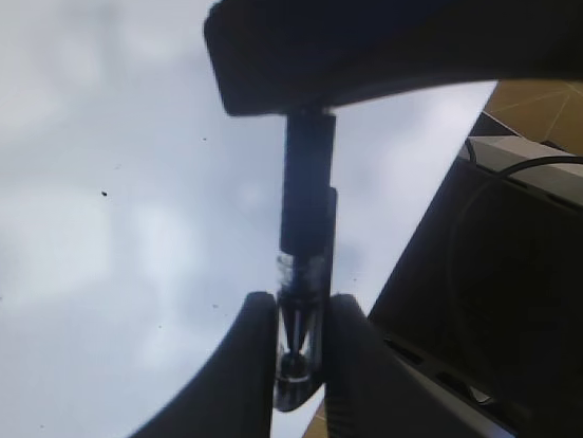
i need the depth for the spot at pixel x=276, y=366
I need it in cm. 11.2 cm.
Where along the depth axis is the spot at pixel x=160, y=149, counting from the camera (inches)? 9.9 in.
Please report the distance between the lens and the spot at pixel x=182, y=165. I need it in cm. 25.4 cm.
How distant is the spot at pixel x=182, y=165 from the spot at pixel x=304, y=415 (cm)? 14.1 cm.
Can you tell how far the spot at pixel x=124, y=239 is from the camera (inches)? 10.0 in.
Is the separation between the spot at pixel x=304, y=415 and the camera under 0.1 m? No.
